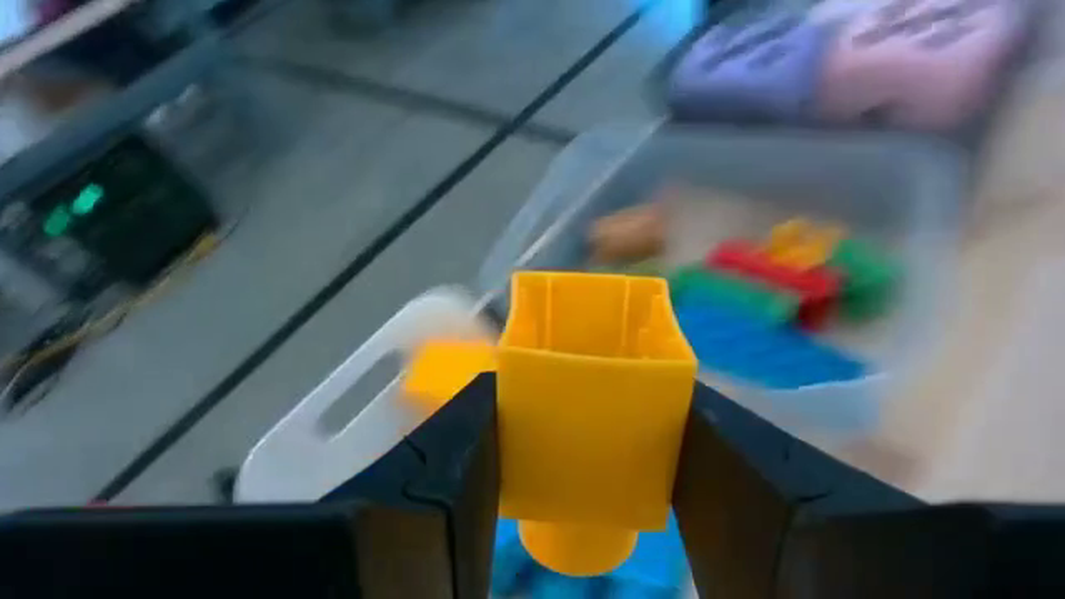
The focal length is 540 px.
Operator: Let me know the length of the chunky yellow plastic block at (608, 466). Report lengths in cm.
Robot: about 4.7 centimetres
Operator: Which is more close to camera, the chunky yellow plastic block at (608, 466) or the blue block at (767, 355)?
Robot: the chunky yellow plastic block
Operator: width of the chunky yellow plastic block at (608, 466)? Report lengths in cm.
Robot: about 3.1 centimetres
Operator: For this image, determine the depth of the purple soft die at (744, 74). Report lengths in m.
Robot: about 0.328 metres
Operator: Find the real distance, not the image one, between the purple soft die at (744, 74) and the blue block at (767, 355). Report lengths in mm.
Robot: about 181 millimetres
